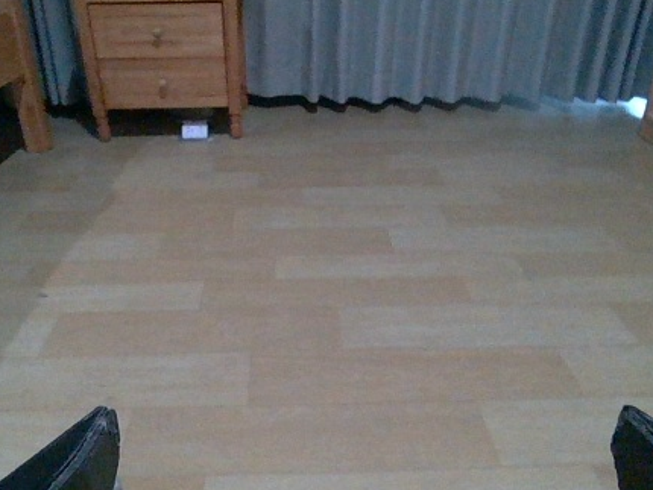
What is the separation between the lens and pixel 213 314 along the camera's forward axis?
3.506 feet

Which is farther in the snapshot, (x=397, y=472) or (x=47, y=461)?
(x=397, y=472)

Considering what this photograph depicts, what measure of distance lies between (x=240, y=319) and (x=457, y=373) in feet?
1.250

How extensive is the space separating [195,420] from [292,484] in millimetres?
179

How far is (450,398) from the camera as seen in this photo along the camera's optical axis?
2.891ft

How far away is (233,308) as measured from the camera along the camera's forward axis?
3.562ft

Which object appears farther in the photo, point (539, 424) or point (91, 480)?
point (539, 424)

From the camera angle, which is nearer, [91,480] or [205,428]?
[91,480]

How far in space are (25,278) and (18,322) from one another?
0.174 m

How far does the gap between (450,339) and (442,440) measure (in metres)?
0.244

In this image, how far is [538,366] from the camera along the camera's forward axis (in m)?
0.955

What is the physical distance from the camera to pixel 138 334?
39.63 inches

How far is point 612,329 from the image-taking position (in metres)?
1.054

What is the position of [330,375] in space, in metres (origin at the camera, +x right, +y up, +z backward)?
(0.005, -0.202, -0.921)

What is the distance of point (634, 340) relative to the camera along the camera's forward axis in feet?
3.370

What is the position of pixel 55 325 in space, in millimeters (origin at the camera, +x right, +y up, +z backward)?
(-476, -141, -1032)

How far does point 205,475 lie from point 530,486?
1.326 feet

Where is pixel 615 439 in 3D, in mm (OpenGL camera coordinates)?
(47, -32, -97)

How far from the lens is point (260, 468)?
749 mm

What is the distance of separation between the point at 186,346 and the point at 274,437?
259 millimetres

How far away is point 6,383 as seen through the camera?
0.889 m
